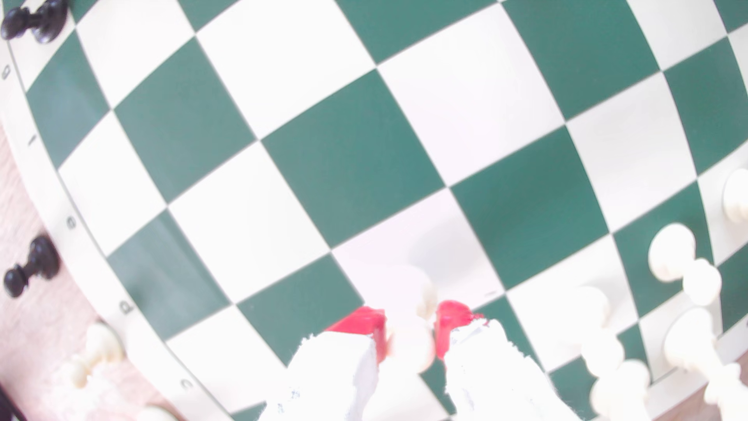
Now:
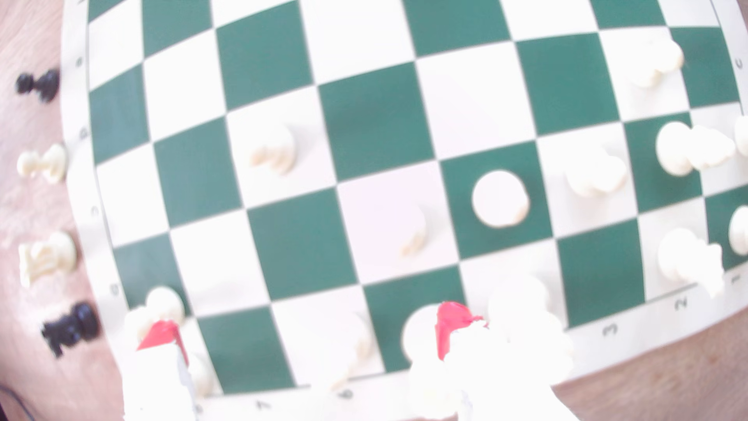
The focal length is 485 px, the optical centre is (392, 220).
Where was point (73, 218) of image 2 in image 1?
[160, 393]
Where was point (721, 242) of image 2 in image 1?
out of view
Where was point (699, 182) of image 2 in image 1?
out of view
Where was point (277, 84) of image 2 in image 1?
[394, 195]
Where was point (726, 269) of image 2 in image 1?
out of view
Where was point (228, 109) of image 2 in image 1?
[332, 242]
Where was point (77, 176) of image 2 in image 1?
[143, 352]
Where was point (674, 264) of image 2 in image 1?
out of view
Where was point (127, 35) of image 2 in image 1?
[123, 170]
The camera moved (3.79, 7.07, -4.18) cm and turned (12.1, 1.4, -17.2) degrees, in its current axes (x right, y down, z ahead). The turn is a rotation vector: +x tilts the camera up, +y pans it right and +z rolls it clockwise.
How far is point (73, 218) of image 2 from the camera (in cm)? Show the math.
In image 1: (160, 393)
Lens distortion: too large to triangulate
Depth ≈ 18.5 cm
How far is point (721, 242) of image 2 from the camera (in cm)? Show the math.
In image 1: out of view, so can't triangulate
Depth ≈ 16.2 cm
